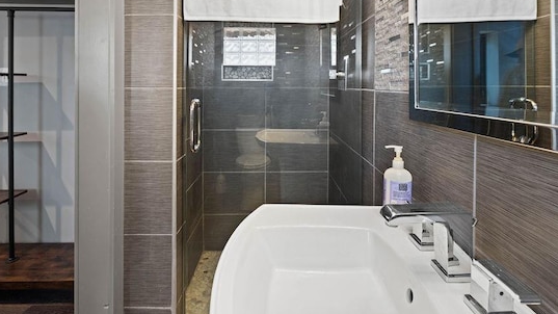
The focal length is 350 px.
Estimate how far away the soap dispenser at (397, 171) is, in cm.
90.4
